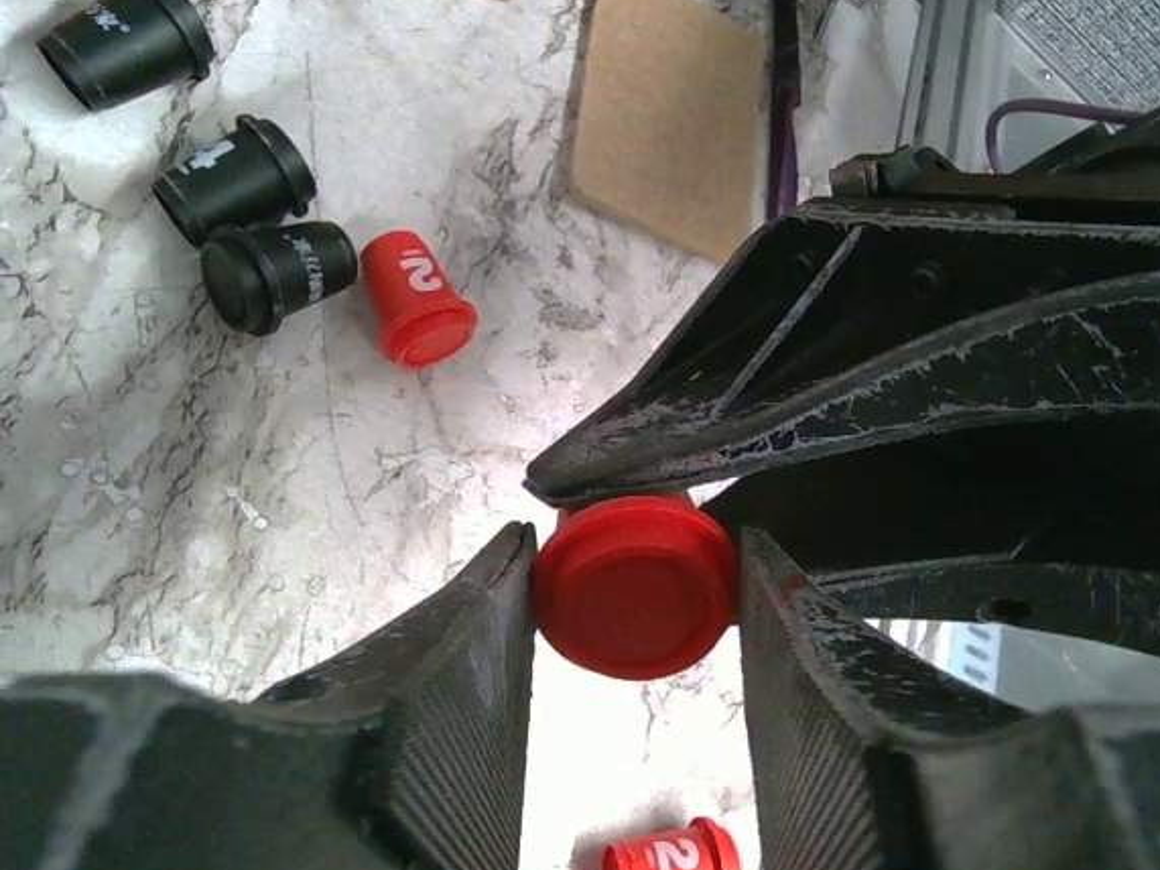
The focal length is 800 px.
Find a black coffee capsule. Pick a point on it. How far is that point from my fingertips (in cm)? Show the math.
Where the fingertips would meet: at (616, 544), depth ≈ 15.0 cm
Black coffee capsule: at (143, 37), depth ≈ 25.3 cm
Ahead = object depth - fingertip depth = 25.3 - 15.0 = 10.3 cm
Right of the fingertips ≈ -15.7 cm
Down from the fingertips ≈ -15.0 cm
Straight-line distance = √(ahead² + right² + down²) = √(10.3² + (-15.7)² + (-15.0)²) = 24.0 cm
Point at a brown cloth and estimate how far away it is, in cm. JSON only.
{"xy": [671, 108], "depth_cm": 39.7}
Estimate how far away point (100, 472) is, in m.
0.241
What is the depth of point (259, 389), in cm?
27.1
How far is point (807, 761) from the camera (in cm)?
7.3
